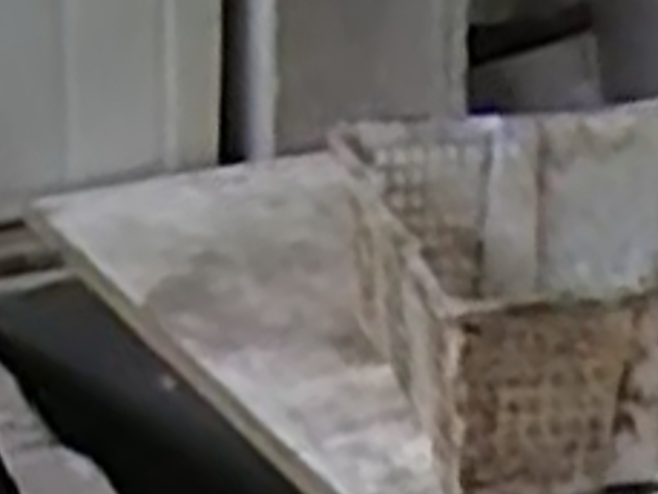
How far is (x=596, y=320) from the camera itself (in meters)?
1.23

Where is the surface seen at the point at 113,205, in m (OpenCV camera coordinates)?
(-0.191, -0.038, 1.725)

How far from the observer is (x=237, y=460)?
5.649ft

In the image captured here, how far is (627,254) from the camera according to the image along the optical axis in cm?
156.2

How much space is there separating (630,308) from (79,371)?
66.1 cm

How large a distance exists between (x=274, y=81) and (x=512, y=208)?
503mm

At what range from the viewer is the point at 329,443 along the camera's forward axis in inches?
54.02

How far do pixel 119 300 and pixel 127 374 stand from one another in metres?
0.17

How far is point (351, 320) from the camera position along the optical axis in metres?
1.52

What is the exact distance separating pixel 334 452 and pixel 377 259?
0.511 ft

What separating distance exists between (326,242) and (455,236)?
0.18 metres

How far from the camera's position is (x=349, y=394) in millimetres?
1427

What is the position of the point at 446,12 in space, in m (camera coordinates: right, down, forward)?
(0.126, -0.251, 2.006)

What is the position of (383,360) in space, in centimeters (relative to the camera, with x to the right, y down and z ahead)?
(4.3, 8.8, 147.0)

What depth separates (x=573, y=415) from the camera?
49.27 inches

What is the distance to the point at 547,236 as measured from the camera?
1.54m

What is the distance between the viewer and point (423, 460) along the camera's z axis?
4.316 feet

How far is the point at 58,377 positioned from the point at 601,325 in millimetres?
673
